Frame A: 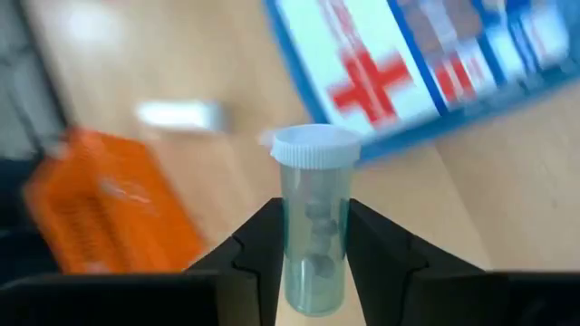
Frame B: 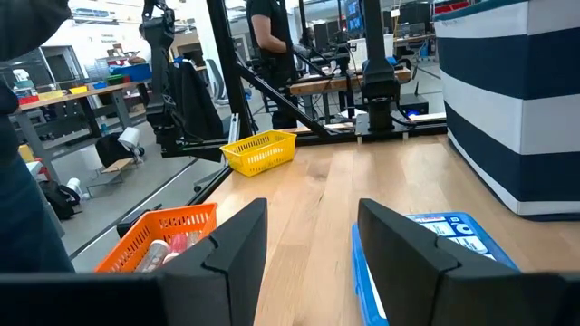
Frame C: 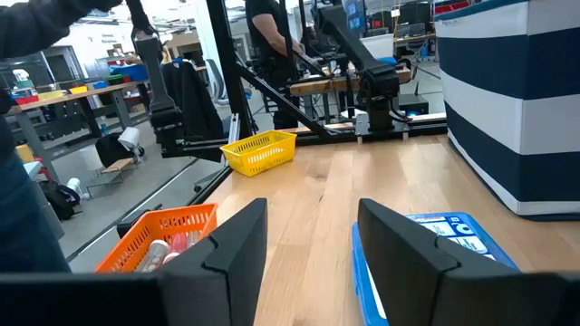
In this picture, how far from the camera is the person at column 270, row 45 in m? 1.850 metres.
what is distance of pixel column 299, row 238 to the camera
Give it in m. 0.409 metres.
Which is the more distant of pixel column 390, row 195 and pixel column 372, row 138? Pixel column 372, row 138.
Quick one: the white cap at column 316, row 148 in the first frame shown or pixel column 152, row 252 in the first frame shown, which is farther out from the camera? Pixel column 152, row 252 in the first frame shown.
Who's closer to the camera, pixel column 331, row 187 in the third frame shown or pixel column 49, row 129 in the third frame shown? Pixel column 331, row 187 in the third frame shown.
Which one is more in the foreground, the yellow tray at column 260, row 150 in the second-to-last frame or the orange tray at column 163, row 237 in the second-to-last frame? The orange tray.
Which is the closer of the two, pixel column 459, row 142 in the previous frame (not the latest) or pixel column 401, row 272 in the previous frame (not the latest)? Pixel column 401, row 272 in the previous frame (not the latest).
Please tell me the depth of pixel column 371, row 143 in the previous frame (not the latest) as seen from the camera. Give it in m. 0.721 metres.
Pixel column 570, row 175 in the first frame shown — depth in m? 0.160 metres.
